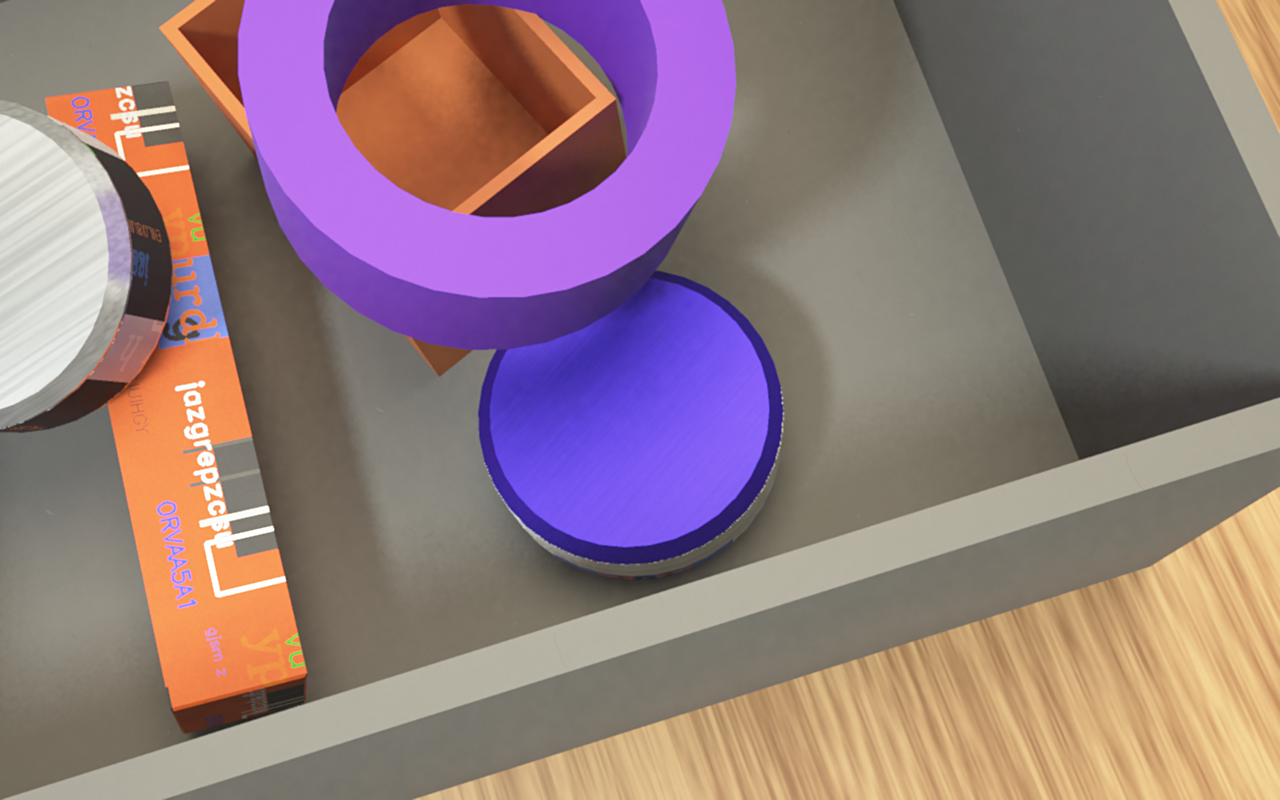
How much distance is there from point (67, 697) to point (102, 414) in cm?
8.5

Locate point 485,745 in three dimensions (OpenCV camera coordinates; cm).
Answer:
(-3.5, 7.8, 32.9)

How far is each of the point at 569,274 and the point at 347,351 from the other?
0.476ft

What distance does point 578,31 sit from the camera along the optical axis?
15.06 inches

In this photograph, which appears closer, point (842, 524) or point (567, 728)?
point (567, 728)

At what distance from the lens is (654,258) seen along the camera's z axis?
34.9cm

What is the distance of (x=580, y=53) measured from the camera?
47.1cm

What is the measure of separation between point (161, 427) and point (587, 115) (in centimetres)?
14.3

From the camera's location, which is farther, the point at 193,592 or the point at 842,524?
the point at 842,524

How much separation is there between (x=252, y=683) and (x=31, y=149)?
0.479 feet

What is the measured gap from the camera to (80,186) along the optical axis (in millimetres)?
363

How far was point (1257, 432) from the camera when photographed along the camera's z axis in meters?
0.254

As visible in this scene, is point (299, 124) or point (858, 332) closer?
point (299, 124)

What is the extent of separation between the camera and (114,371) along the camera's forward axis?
0.378 metres

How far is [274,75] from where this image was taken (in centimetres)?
32.3

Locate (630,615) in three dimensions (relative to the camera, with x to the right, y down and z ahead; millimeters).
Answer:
(-2, 37, 253)

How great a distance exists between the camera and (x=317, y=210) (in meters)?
0.318

